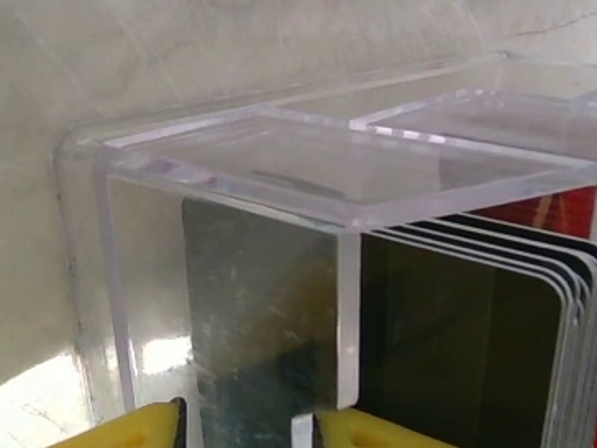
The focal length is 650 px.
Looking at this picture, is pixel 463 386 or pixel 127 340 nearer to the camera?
pixel 463 386

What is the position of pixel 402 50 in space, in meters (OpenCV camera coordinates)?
(0.020, -0.034, 0.128)

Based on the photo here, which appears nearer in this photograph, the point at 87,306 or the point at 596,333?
the point at 596,333

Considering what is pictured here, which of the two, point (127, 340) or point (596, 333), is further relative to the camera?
point (127, 340)

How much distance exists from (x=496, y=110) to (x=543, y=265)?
4.8cm

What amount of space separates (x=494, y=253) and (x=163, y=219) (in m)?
0.051

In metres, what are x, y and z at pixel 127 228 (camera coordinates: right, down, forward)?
(-0.027, 0.001, 0.099)

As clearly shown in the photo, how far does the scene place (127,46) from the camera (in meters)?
0.092

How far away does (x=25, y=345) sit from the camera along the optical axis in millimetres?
97

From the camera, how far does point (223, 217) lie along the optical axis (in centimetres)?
9.1

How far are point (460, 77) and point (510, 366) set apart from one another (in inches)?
3.07

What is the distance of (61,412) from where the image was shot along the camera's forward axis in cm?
10.4

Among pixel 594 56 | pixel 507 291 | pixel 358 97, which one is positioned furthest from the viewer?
pixel 594 56

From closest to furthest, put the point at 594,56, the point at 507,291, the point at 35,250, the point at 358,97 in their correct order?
the point at 507,291 → the point at 35,250 → the point at 358,97 → the point at 594,56

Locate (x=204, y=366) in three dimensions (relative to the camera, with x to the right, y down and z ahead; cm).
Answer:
(-1.6, 2.4, 10.8)

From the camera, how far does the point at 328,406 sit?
3.37 inches

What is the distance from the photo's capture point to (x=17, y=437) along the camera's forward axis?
0.331 ft

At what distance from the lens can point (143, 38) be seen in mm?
93

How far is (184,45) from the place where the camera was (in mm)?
98

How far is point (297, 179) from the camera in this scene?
0.081 meters

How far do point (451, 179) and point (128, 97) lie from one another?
0.049m

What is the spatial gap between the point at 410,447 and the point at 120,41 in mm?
67
